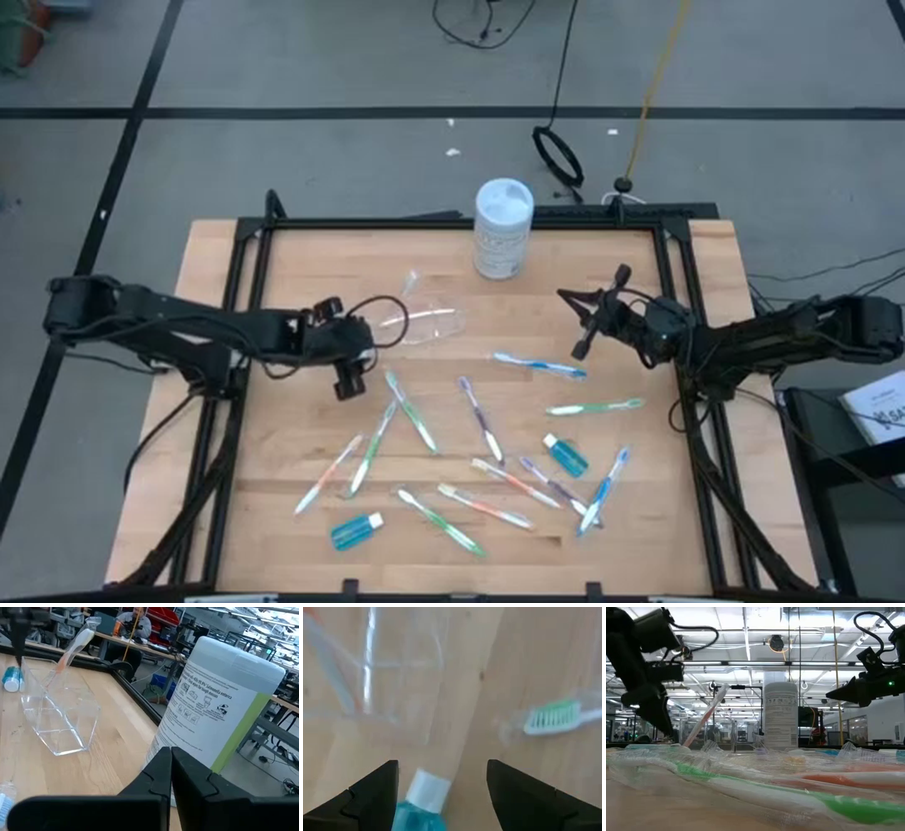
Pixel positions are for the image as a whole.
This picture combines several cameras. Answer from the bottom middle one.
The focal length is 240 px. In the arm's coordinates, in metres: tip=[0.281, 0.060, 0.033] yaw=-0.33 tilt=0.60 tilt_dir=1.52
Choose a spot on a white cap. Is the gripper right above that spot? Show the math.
White cap: at (428, 791)
Spot straight below the gripper: (448, 770)
Offset right in the image ≈ -0.014 m
Offset up in the image ≈ -0.012 m
Image right, in the arm's axes = (cos(yaw), sin(yaw)) = (cos(-0.33), sin(-0.33)) = (0.946, -0.324)
Image up, in the arm's axes = (-sin(yaw), cos(yaw)) = (0.324, 0.946)
Move = offset right * image right + offset up * image up = -0.014 * (0.946, -0.324) + (-0.012) * (0.324, 0.946) = (-0.017, -0.007) m
New position = tip + move = (0.281, 0.060) + (-0.017, -0.007) = (0.264, 0.053) m
Length of the move = sqrt((-0.017)^2 + (-0.007)^2) = 0.018 m
Lined up (within 0.02 m)? 0.018 < 0.02, so yes
